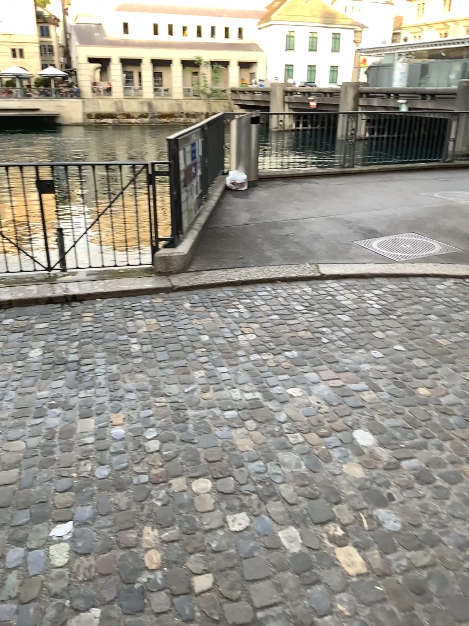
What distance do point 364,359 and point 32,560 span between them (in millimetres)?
2190

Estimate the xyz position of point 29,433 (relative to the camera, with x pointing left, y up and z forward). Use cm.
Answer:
(102, -60, 258)

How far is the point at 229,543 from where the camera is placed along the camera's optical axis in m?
1.90

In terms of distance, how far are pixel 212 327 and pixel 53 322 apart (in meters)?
1.22

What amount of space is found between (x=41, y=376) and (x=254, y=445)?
1.45 meters

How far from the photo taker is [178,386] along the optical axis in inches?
119

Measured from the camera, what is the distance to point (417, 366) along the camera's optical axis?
319 cm

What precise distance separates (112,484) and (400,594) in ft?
3.95

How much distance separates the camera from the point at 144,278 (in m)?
4.86

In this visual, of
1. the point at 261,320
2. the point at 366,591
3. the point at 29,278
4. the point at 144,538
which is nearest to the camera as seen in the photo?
the point at 366,591

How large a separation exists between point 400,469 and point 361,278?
2808 mm

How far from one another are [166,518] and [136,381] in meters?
1.16

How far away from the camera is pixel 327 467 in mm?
2301

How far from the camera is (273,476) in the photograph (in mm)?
2250

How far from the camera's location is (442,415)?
2674 millimetres

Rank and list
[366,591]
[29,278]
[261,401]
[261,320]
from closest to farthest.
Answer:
[366,591] < [261,401] < [261,320] < [29,278]

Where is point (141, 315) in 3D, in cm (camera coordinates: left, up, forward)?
(74, -3, 410)

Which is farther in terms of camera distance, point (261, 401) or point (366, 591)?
point (261, 401)

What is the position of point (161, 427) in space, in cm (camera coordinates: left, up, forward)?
(37, -59, 262)

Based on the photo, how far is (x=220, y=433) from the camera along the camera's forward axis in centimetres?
258

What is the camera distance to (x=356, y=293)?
4492mm

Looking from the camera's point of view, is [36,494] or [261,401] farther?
[261,401]

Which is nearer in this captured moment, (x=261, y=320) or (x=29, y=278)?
(x=261, y=320)
